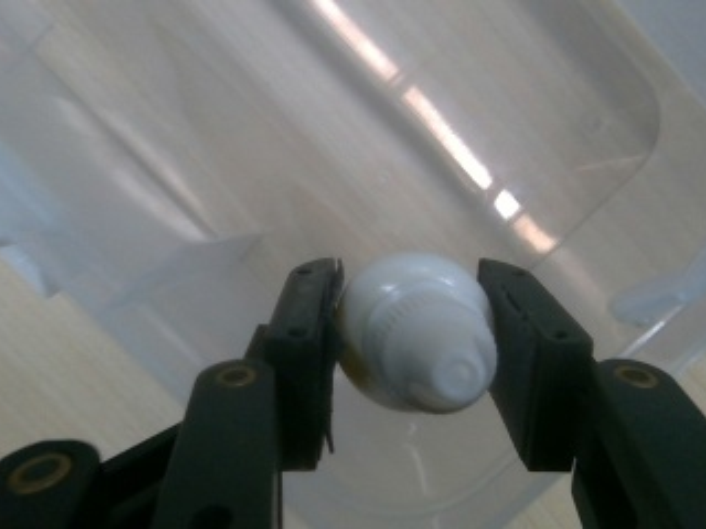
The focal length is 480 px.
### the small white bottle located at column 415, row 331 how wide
Approximately 2.8 cm

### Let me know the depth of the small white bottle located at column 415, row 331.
Approximately 7.7 cm

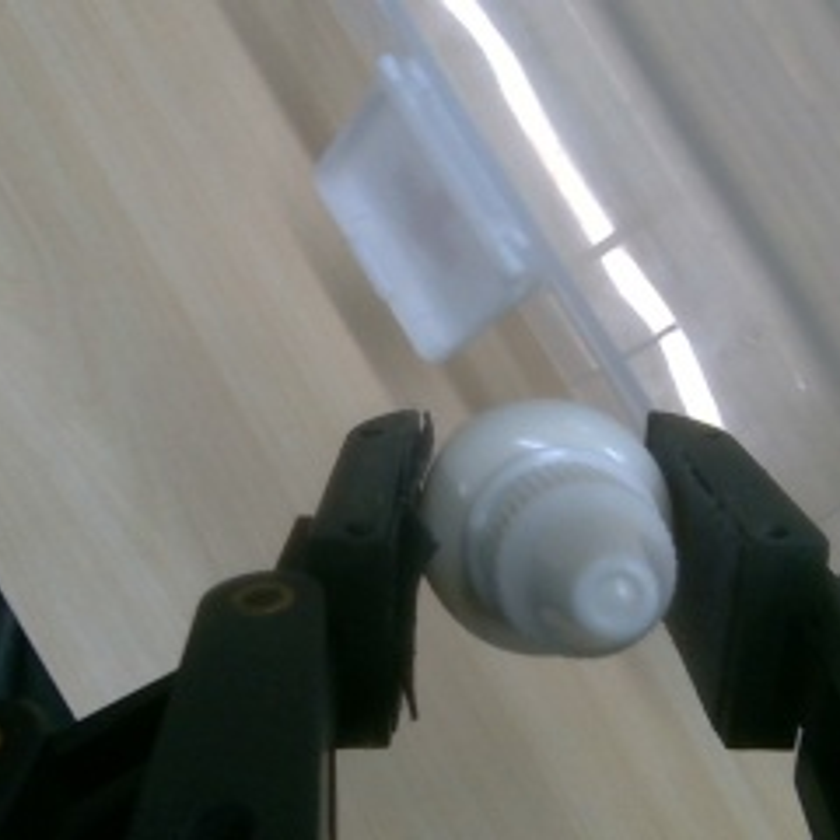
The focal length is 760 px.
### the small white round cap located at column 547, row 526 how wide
Approximately 2.8 cm

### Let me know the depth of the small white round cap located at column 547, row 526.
Approximately 7.7 cm

